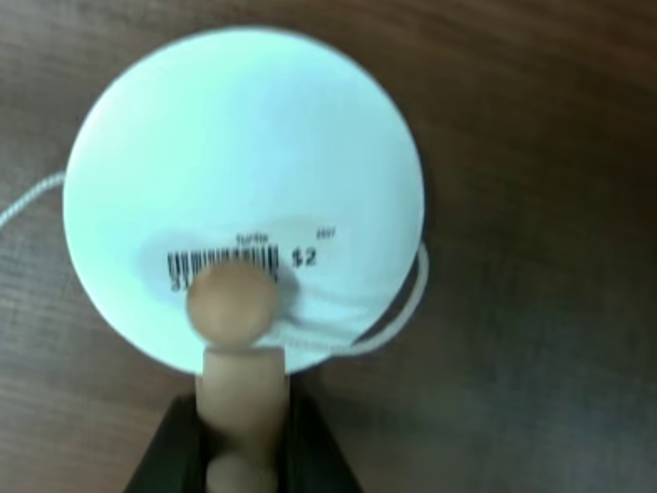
Q: Quick one: depth of the spot at (82, 88), in centimetres?
A: 8.0 centimetres
Q: Quick one: depth of the spot at (434, 116), in centimetres?
A: 8.8 centimetres
Q: Quick one: depth of the spot at (597, 337), in centimetres?
A: 10.6 centimetres
Q: Quick one: depth of the spot at (2, 230), in centimetres?
A: 8.6 centimetres
Q: Quick one: depth of the spot at (82, 228), in centimetres?
A: 7.4 centimetres
Q: Quick one: depth of the spot at (108, 212), in centimetres?
A: 7.4 centimetres
Q: I'd like the distance from the camera to the spot at (31, 388). Use centimetres.
A: 9.8 centimetres
